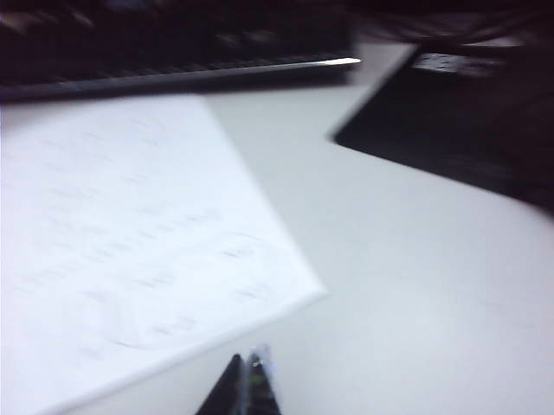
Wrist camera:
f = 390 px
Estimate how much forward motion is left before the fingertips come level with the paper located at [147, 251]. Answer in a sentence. The along-axis distance from the fingertips to the paper located at [147, 251] works out to 145 millimeters.
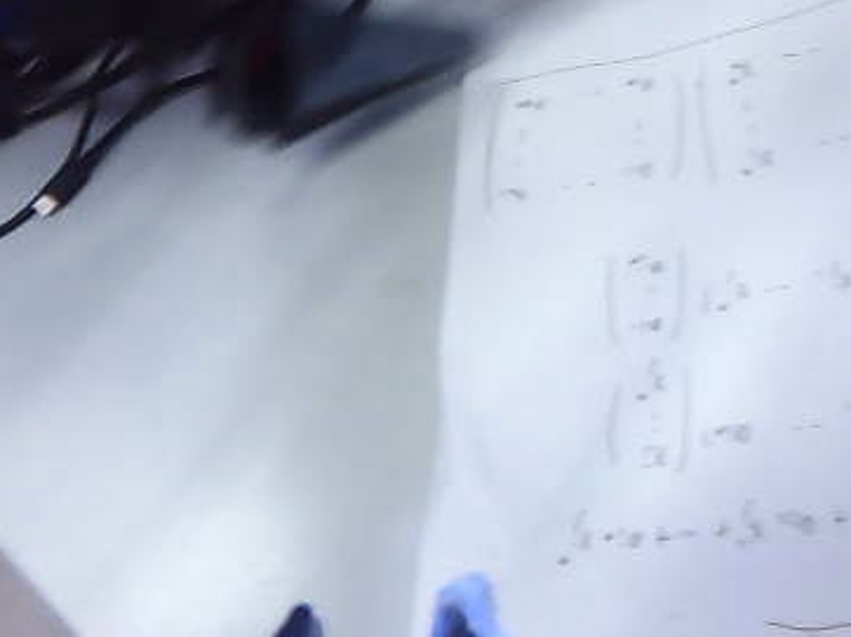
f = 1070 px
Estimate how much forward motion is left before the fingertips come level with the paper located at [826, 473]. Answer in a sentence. The along-axis distance from the fingertips to the paper located at [826, 473] works out to 137 millimeters.
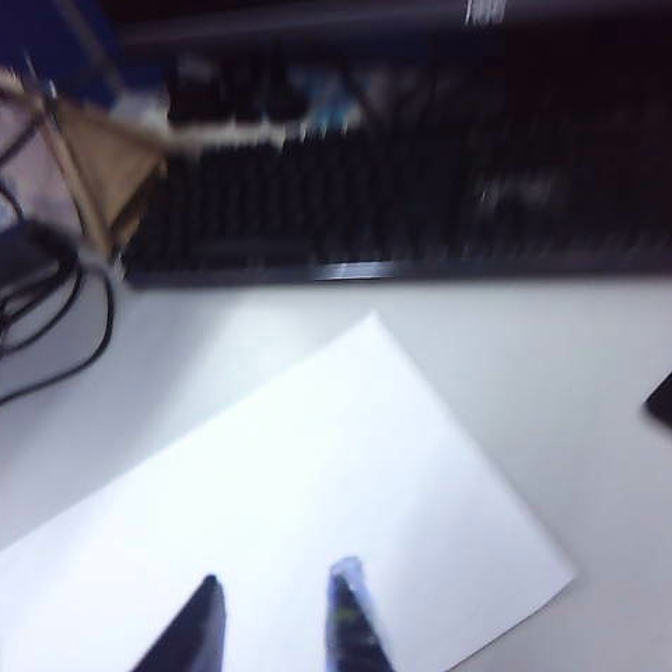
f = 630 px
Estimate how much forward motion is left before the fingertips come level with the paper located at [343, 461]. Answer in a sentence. The along-axis distance from the fingertips to the paper located at [343, 461] works out to 222 millimeters.
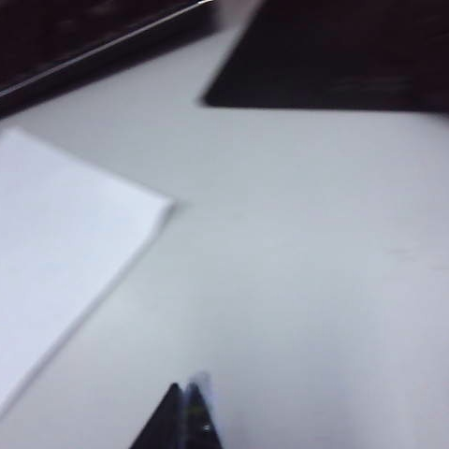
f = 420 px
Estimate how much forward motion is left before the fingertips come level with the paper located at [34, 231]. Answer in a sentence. The along-axis distance from the fingertips to the paper located at [34, 231] works out to 169 millimeters.
